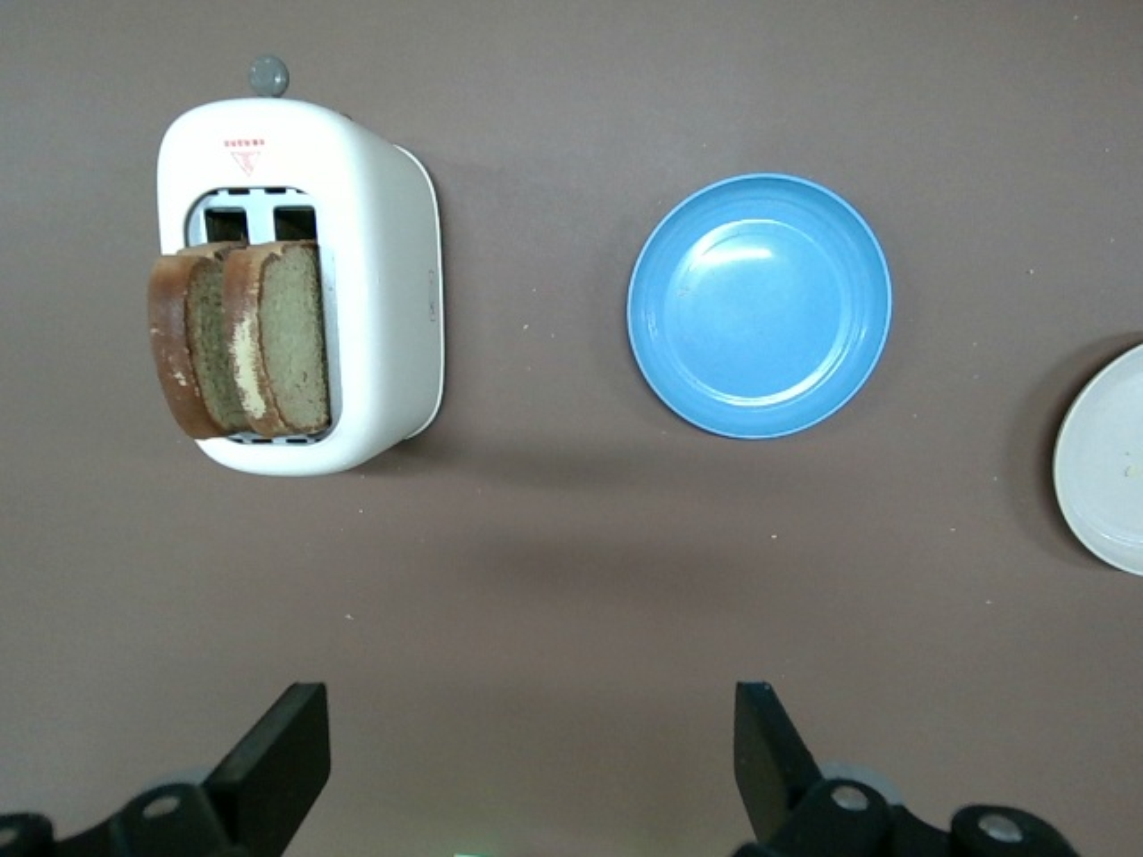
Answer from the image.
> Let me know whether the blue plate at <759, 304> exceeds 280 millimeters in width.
No.
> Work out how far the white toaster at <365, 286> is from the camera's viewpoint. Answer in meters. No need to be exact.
~0.41 meters.
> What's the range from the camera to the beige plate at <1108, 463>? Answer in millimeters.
~545 millimeters.
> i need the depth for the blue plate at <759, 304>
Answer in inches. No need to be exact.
~21 inches.
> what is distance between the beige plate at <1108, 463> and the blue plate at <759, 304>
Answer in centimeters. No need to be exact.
~31 centimeters.
